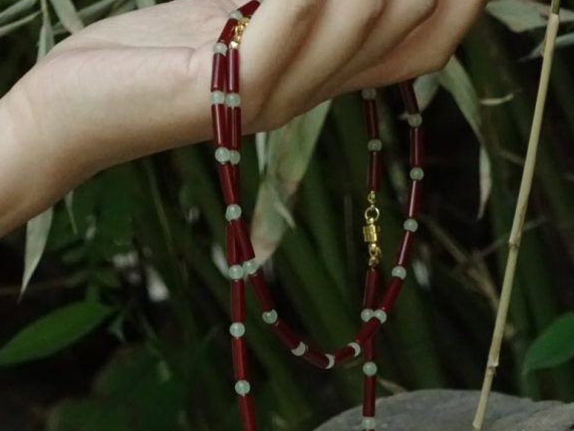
The camera sees the gold clasp at a depth of 82cm.
Measured point to point, the gold clasp at (372, 230) and the necklace at (320, 360) are 5cm apart.
Looking through the camera, the necklace at (320, 360) is about 81cm away.
Taking depth into account, the surface at (230, 111) and the surface at (88, 79) are 6cm apart.
